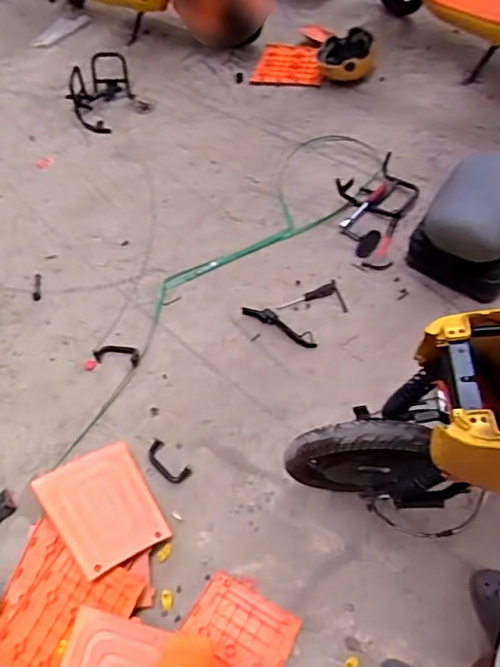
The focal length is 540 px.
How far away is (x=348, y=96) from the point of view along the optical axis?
8.477 feet

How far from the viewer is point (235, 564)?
1.343 metres

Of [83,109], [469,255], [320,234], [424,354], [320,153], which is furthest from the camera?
[83,109]

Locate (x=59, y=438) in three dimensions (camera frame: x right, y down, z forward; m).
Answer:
(-0.562, 0.310, 1.576)

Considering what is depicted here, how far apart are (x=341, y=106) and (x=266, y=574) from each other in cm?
208.4

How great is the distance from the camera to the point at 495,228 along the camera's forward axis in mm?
1648

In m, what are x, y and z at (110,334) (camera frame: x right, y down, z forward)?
(-0.463, 0.004, 1.790)

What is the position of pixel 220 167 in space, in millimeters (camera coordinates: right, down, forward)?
(-126, -696, 2324)

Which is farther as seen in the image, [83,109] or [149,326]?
[83,109]

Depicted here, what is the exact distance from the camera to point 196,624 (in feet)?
4.042

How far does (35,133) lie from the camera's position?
8.399 feet

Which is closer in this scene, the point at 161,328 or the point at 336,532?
the point at 336,532

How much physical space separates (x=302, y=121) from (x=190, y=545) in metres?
1.901

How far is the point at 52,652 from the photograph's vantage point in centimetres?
120.7

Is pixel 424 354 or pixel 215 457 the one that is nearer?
pixel 424 354

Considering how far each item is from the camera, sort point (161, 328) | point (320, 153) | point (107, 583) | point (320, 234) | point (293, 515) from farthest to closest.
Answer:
point (320, 153) > point (320, 234) > point (161, 328) > point (293, 515) > point (107, 583)

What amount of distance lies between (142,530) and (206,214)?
124.2 cm

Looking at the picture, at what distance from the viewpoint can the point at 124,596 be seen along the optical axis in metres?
1.257

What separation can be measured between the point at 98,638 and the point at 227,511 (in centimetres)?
42.3

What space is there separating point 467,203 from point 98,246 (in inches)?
50.66

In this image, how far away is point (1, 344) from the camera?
1.794 m

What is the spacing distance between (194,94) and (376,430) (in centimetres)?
218.8

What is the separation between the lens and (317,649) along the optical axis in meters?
1.206
